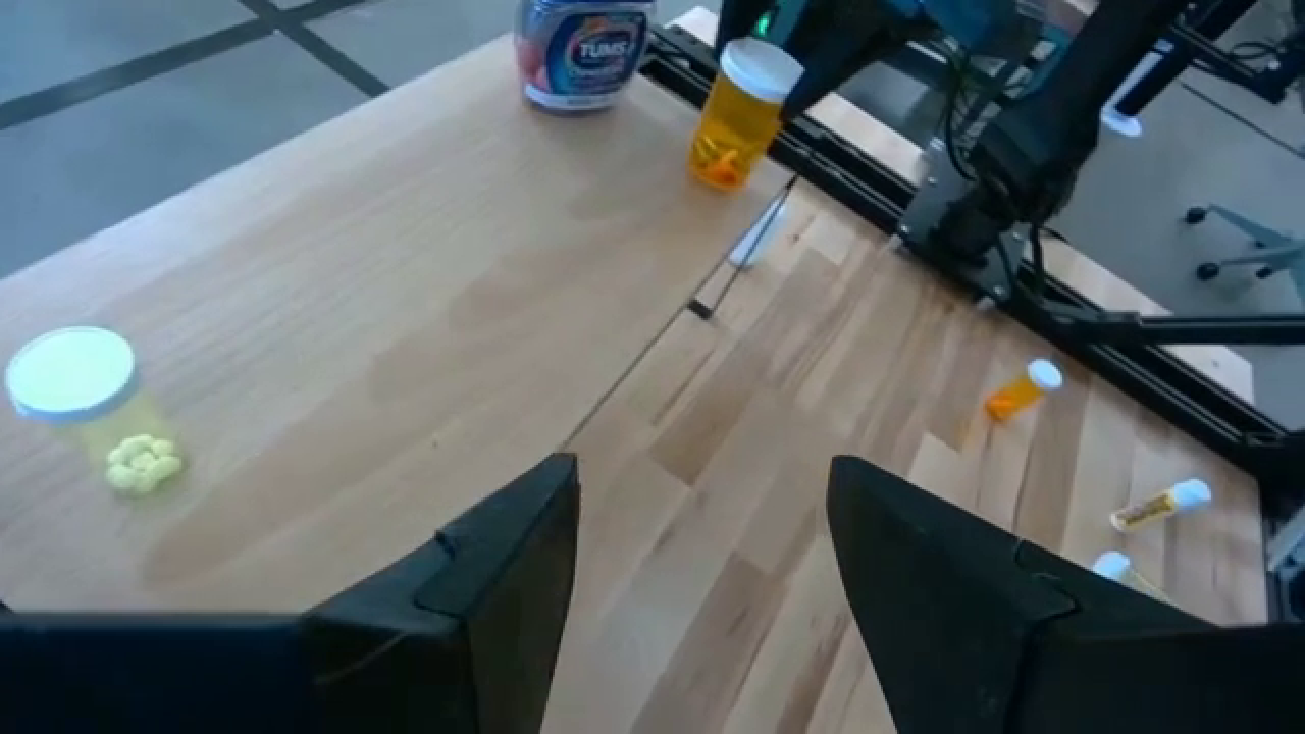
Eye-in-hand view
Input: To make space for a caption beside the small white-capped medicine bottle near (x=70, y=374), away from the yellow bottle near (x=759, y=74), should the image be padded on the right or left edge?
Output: Left
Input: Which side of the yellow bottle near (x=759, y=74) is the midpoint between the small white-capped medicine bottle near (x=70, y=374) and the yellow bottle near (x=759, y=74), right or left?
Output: Left
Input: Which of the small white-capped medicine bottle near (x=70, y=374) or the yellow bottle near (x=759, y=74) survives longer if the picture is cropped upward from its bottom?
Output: The yellow bottle
